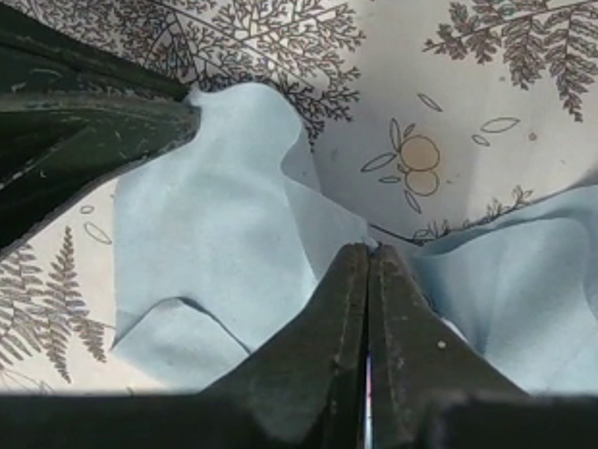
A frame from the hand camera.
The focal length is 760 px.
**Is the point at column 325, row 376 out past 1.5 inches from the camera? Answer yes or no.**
Yes

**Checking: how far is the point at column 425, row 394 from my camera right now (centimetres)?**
The camera is 7.8 centimetres from the point at column 425, row 394.

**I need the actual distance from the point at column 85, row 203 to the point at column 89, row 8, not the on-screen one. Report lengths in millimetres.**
Estimated: 60 millimetres.

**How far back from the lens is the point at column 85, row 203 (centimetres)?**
Somewhere near 23.7 centimetres.

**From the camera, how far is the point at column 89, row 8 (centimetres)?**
Roughly 20.7 centimetres.

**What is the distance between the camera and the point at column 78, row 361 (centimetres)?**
Its depth is about 26.8 centimetres.

